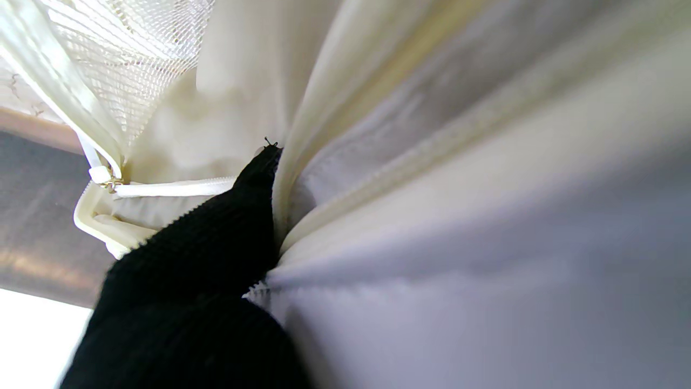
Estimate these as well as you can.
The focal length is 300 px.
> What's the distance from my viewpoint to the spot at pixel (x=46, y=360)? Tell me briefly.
Looks like 313 millimeters.
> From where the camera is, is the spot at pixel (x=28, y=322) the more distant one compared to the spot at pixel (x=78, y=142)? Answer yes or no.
no
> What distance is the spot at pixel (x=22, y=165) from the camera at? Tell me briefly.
376 millimeters or so.
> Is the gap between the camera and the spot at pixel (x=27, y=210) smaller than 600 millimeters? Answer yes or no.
yes
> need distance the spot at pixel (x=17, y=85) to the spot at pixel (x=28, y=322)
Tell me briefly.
That's roughly 262 millimeters.
